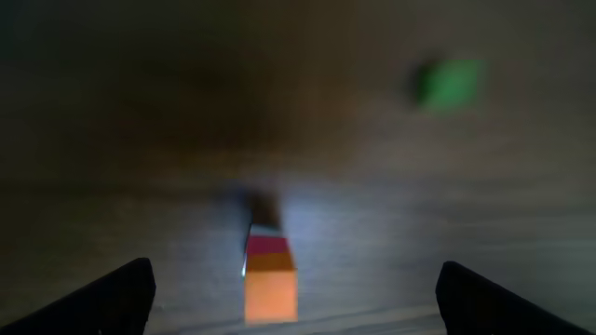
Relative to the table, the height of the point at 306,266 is 0.0 inches.
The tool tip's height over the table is 5.2 inches.
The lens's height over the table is 8.8 inches.
